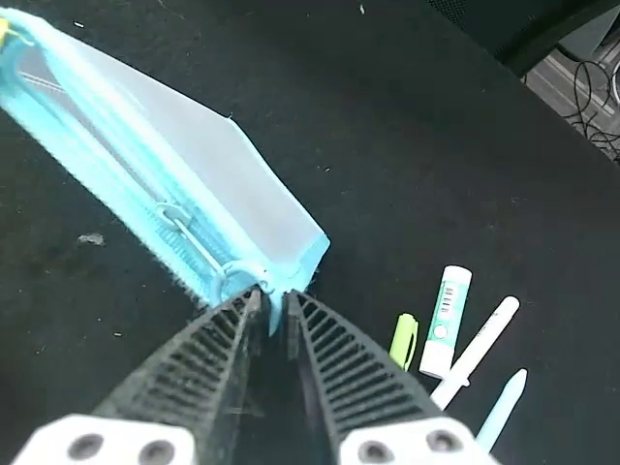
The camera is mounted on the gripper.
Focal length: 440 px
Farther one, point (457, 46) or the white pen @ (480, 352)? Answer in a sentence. I'd go with point (457, 46).
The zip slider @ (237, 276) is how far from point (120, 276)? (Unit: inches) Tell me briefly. About 7.4 in apart.
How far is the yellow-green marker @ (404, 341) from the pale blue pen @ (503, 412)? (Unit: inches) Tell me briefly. Approximately 3.3 in.
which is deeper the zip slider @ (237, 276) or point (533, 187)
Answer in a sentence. Point (533, 187), it's more distant.
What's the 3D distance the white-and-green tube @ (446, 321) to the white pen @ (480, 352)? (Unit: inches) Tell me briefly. About 1.3 in apart.
